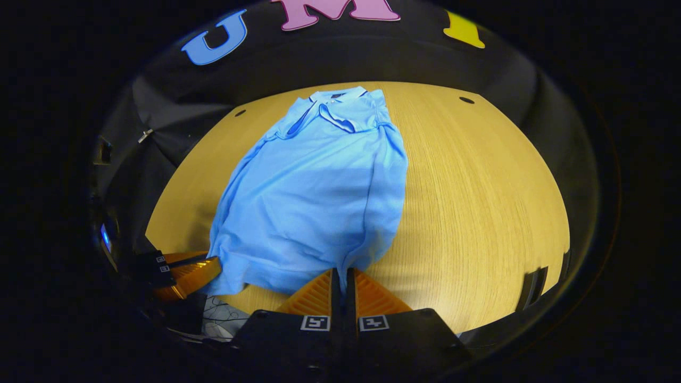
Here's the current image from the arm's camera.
**Question:** Depth of the spot at (403, 268) from the viewer? Tell me briefly.
**Answer:** Close to 158 mm.

**Question:** How far are the spot at (243, 109) and the spot at (238, 275) from each other? Tell me briefly.
**Answer:** About 746 mm apart.

**Question:** Camera distance of the spot at (378, 68)? Tell me briefly.
**Answer:** The camera is 436 mm from the spot at (378, 68).

**Question:** Distance, the spot at (334, 316) to the spot at (374, 271)? Tell me briefly.
**Answer:** Estimated: 100 mm.

**Question:** what is distance of the spot at (374, 271) to the camera
Tell me briefly.
**Answer:** Estimated at 162 mm.

**Question:** The spot at (334, 316) or the spot at (238, 275): which one is farther away from the camera? Tell me briefly.
**Answer:** The spot at (238, 275) is deeper.

**Question:** How do the spot at (282, 313) and the spot at (243, 109) compare, which is closer to the camera? Tell me briefly.
**Answer:** The spot at (282, 313) is closer.

